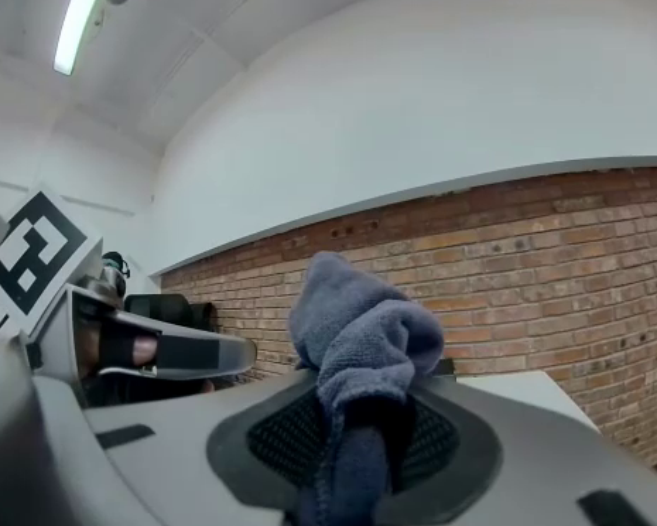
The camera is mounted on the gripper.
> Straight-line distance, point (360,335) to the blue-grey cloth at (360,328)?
About 0.3 centimeters
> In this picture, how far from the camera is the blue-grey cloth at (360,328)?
About 8.8 centimeters
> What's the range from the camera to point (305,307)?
About 11.5 centimeters
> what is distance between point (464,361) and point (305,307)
About 77.8 centimeters
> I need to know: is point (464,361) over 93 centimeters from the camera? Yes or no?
No
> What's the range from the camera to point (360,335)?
About 8.6 centimeters
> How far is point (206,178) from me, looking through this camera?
About 148.7 centimeters
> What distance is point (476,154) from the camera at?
About 55.6 centimeters
